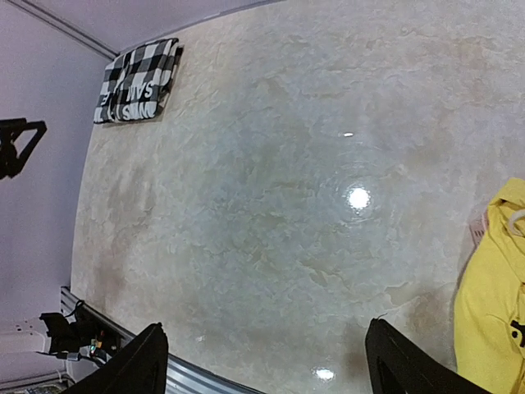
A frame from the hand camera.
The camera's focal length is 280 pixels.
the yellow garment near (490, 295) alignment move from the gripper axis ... Right 21 cm and down 8 cm.
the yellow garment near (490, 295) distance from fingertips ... 24 cm.
